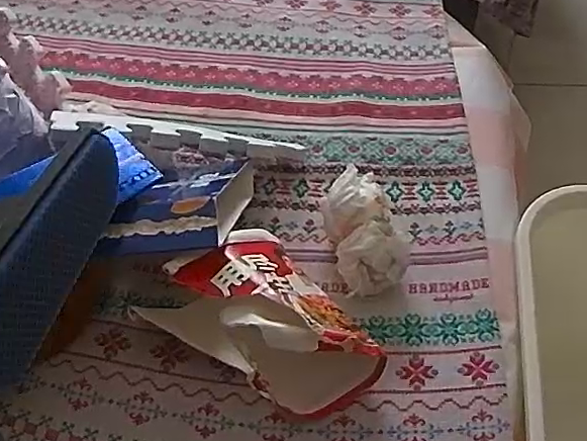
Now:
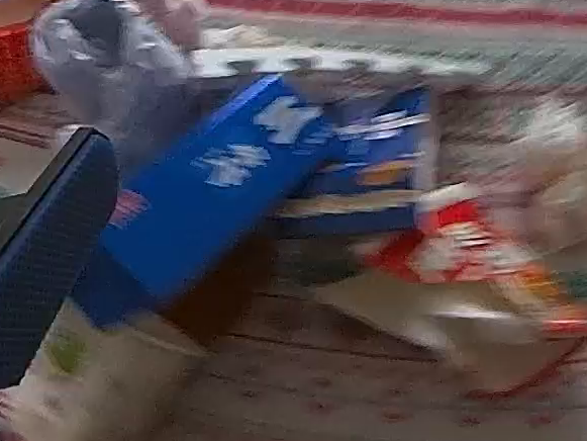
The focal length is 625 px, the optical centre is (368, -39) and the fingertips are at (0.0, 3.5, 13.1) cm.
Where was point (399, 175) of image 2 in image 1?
[203, 205]
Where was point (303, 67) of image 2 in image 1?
[140, 132]
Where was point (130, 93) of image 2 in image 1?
out of view
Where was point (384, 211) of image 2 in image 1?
[189, 233]
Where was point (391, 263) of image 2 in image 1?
[197, 281]
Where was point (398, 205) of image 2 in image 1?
[201, 229]
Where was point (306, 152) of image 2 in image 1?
[133, 191]
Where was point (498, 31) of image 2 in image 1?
[324, 121]
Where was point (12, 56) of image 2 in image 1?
out of view
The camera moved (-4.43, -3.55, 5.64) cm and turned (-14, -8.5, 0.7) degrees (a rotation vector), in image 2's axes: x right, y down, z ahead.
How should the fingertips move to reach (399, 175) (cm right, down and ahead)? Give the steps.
Match in image 1: (203, 205)
Lens distortion: too large to triangulate
Estimated depth ≈ 22.1 cm
Right of the camera ≈ 1.1 cm
Down from the camera ≈ 7.9 cm
Offset = (right, down, depth) - fingertips = (1.1, 7.9, 22.1) - (0.0, 3.5, 13.1) = (1.1, 4.4, 9.0) cm
Is that point where the fingertips would close? no
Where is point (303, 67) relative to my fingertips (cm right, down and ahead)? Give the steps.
Match in image 1: (140, 132)
Lens distortion: too large to triangulate
Estimated depth ≈ 29.1 cm
Right of the camera = (x - centre x) · depth / focal length = (303 - 368) · 29.1 / 625 = -3.0 cm
Down from the camera = (y - centre y) · depth / focal length = (67 - (-39)) · 29.1 / 625 = 4.9 cm
Offset = (right, down, depth) - fingertips = (-3.0, 4.9, 29.1) - (0.0, 3.5, 13.1) = (-3.0, 1.4, 16.0) cm
Is that point where the fingertips would close? no
